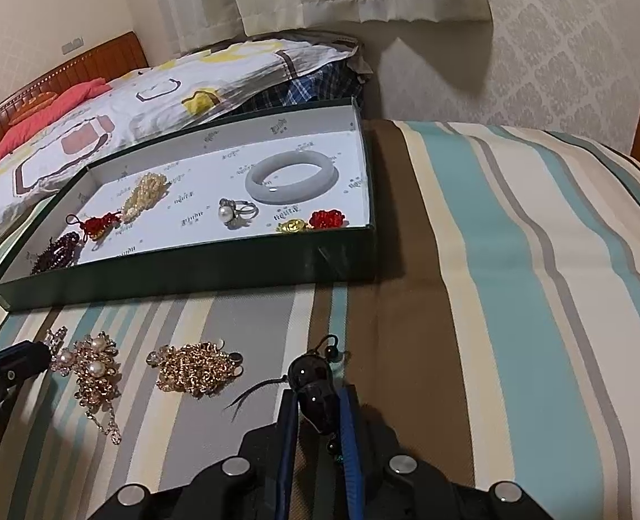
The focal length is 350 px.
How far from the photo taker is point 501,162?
25.4 cm

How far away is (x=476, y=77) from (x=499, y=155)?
554mm

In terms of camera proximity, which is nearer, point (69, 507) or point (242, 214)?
point (69, 507)

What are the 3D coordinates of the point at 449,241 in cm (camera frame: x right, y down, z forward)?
(7.4, -1.2, 18.9)

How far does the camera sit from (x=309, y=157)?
0.281 metres

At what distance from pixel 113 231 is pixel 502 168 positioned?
337 millimetres

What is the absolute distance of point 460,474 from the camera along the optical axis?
0.317ft

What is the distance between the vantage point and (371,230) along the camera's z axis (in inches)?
6.10

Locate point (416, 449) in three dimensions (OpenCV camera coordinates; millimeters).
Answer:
(36, 68, 108)

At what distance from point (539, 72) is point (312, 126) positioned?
565 mm

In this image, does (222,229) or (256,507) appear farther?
(222,229)

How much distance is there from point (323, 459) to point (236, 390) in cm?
5.0

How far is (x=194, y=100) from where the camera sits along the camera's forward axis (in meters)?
0.675

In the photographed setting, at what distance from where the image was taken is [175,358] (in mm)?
152

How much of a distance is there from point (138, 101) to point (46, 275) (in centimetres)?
70.5

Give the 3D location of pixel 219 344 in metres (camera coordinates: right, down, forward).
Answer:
(-0.050, 0.041, 0.160)

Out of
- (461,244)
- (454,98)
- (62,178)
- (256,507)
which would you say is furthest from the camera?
(454,98)

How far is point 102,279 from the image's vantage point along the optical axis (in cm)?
18.5

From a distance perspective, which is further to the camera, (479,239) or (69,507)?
(479,239)

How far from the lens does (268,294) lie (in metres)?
0.181

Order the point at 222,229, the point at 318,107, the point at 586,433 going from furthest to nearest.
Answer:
1. the point at 318,107
2. the point at 222,229
3. the point at 586,433

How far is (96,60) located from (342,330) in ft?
9.315

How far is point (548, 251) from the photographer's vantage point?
0.572 feet
